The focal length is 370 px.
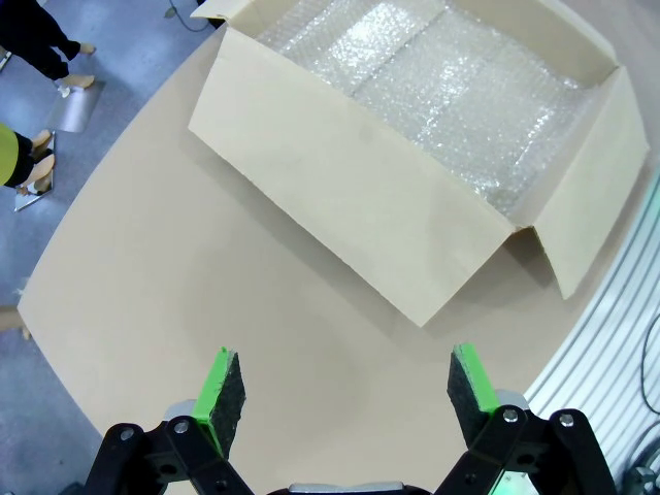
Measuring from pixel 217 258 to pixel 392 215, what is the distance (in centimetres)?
20.7

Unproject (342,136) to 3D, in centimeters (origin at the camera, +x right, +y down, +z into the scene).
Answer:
(1.2, -10.4, 32.2)

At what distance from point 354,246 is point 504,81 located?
281mm

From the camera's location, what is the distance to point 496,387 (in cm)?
36.0

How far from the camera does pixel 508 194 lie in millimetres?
370

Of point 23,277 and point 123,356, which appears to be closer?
point 123,356

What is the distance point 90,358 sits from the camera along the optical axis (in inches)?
16.41

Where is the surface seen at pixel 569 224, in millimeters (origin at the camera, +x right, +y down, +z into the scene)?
(218, -26, 291)

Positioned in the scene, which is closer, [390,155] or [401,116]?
[390,155]

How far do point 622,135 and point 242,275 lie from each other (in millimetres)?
449

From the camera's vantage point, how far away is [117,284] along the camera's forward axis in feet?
1.394

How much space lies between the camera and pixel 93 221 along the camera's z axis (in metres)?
0.441

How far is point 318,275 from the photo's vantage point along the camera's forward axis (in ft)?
1.304

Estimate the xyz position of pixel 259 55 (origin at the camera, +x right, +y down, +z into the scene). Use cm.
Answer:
(-7.0, -19.7, 33.2)

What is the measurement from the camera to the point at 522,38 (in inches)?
14.80

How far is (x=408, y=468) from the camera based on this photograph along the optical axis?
1.179 ft

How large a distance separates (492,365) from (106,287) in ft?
1.560

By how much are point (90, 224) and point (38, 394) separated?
1662 mm

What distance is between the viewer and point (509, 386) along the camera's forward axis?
35.8 centimetres

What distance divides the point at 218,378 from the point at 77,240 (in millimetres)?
456

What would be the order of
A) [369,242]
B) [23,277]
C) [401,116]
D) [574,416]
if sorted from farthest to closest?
[23,277]
[401,116]
[369,242]
[574,416]

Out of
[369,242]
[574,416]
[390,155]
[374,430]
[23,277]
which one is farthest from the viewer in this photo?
[23,277]
